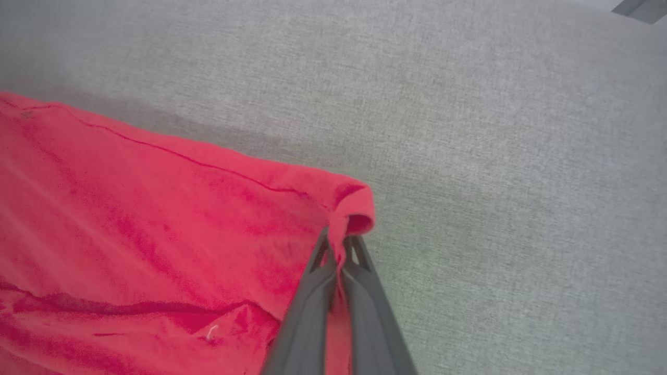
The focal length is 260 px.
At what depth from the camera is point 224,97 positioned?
0.606ft

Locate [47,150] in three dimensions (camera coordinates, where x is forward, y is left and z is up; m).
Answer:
(0.165, 0.193, 0.024)

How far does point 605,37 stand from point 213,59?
1.025ft

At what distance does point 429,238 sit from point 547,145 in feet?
0.349

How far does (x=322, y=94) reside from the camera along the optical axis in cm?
18.3

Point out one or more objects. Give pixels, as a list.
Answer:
- hem [349, 209]

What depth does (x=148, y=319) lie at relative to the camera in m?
0.145

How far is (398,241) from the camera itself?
0.164m

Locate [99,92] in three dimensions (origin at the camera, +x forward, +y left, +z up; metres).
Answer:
(0.192, 0.180, 0.073)

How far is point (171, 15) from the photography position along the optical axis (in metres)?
0.205

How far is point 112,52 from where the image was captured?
7.83 inches

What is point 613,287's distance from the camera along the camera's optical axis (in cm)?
15.7

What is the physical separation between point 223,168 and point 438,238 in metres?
0.140

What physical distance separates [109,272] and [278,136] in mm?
134

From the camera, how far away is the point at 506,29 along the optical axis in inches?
7.68
